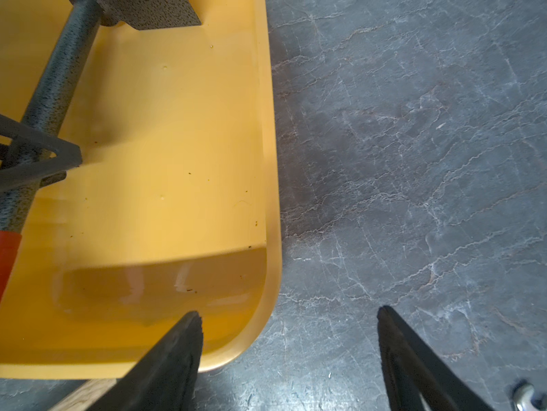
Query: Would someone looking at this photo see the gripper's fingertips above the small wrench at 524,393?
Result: Yes.
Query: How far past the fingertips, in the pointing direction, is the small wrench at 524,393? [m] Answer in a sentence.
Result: Projected onto the approach axis, the distance from the fingertips to the small wrench at 524,393 comes to 0.021 m.
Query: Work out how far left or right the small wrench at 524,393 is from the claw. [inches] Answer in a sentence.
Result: I need to move sideways to line up with the small wrench at 524,393, and the move is 6.1 in to the right.
